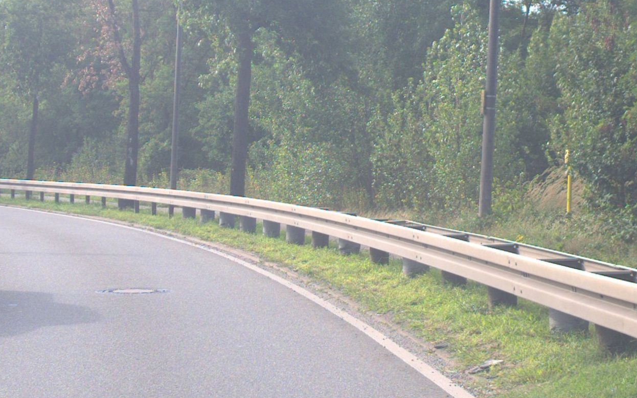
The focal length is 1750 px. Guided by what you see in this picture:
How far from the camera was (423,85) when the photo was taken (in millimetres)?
45027

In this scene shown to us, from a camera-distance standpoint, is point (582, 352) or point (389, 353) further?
point (389, 353)

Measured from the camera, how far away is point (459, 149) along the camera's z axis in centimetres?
3879

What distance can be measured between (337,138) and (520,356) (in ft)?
111

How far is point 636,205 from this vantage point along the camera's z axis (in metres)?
24.1

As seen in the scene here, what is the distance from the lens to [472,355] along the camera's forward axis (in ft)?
40.2

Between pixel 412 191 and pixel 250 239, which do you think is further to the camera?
pixel 412 191

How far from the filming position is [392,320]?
607 inches

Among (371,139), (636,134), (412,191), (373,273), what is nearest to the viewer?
(373,273)

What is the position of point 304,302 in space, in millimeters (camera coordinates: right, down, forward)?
(-143, 1039, 17703)

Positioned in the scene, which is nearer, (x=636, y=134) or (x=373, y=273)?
(x=373, y=273)

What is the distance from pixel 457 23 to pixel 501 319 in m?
31.3

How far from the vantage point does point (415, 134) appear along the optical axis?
46.2 meters

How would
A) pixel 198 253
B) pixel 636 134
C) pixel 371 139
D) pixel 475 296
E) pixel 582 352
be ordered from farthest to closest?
pixel 371 139 → pixel 198 253 → pixel 636 134 → pixel 475 296 → pixel 582 352

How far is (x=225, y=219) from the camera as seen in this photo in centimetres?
3386

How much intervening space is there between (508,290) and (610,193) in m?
11.6

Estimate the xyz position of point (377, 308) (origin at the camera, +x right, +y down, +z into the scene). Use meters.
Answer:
(0.56, 1.03, 16.53)

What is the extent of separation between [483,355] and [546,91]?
123ft

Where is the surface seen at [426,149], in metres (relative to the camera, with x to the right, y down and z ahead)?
(2.56, -1.15, 41.50)

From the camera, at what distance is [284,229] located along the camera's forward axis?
28.2 meters

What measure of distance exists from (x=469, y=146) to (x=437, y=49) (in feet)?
14.5

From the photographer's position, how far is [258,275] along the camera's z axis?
21348mm

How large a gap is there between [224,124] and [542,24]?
53.5 feet
